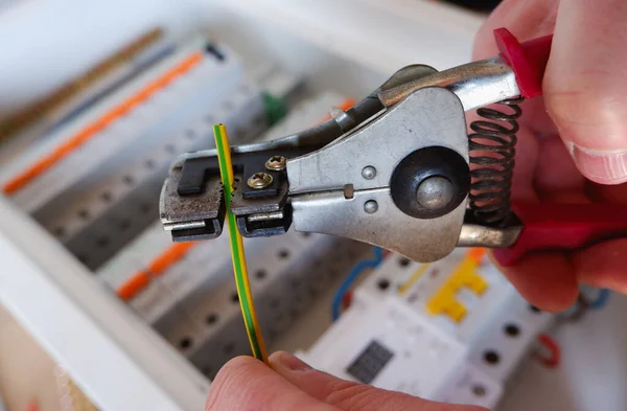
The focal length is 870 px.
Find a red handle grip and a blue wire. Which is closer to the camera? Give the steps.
Red handle grip: pixel (525, 60), depth ≈ 25.1 cm
Blue wire: pixel (352, 279), depth ≈ 39.5 cm
Compare the depths: 25.1 < 39.5
Closer: red handle grip
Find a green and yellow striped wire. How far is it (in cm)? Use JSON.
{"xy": [238, 244], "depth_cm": 26.2}
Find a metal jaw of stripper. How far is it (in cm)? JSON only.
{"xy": [367, 170], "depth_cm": 26.2}
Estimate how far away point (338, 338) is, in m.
0.35
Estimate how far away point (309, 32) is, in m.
0.43
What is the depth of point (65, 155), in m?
0.42
